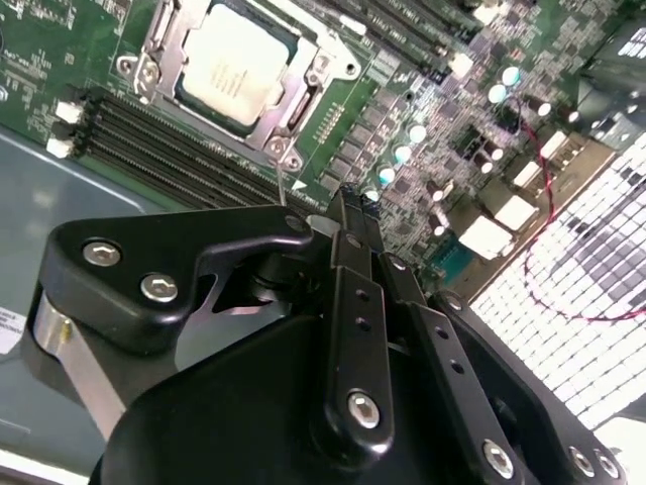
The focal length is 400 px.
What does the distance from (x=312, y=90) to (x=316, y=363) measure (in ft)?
0.502

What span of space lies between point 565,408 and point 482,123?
0.153m

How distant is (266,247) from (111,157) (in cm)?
15.7

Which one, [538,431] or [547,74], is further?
[547,74]

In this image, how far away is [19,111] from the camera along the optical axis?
20.6 centimetres

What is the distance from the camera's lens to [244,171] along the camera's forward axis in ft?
0.716

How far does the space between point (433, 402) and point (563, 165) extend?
0.172 meters

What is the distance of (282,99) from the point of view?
0.638 feet

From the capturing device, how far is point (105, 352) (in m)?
0.068

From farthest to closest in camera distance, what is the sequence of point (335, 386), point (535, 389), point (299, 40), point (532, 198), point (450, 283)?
1. point (450, 283)
2. point (532, 198)
3. point (299, 40)
4. point (535, 389)
5. point (335, 386)

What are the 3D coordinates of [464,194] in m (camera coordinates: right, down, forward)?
(0.080, -0.026, 0.223)

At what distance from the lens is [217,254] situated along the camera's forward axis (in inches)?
3.49

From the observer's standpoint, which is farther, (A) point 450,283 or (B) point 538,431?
(A) point 450,283

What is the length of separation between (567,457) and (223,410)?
65 millimetres

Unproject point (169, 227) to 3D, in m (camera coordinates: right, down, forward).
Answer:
(-0.033, -0.003, 0.087)

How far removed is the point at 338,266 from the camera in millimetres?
101

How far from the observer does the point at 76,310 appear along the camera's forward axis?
0.069 m

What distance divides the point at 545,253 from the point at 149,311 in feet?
0.880

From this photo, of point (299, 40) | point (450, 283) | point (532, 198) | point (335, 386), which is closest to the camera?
point (335, 386)

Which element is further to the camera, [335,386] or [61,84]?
[61,84]

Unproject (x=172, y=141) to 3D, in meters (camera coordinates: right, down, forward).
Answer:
(-0.079, -0.052, 0.210)

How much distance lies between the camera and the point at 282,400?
0.066m

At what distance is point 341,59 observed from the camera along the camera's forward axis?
7.43 inches
